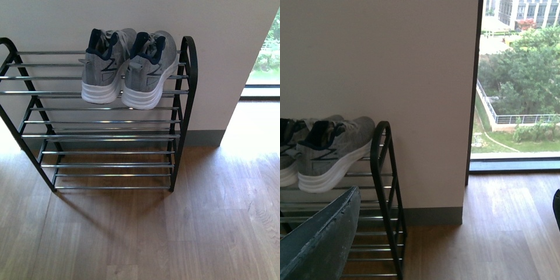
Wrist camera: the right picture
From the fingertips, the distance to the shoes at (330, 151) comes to 40.1 cm.
